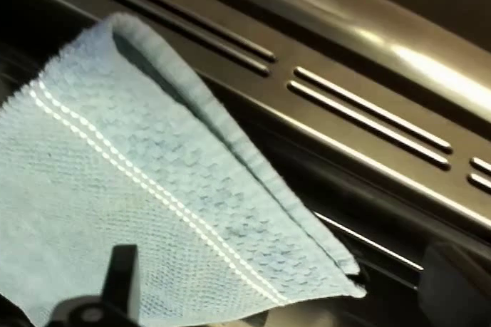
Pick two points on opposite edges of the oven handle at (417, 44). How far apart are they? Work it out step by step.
True size ~ 2.8 cm
Opposite edges: (402, 75), (429, 21)
Size in pixels = sqrt((429 - 402)**2 + (75 - 21)**2) = 60 px
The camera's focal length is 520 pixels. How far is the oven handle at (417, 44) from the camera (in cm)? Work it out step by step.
Depth = focal length * true size / size in pixels = 520 * 2.8 / 60 = 24.3 cm
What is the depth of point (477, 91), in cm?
25.2
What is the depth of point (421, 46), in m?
0.255
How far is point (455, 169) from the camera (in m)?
0.311
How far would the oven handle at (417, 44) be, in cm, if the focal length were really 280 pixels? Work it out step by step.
Depth = focal length * true size / size in pixels = 280 * 2.8 / 60 = 13.1 cm
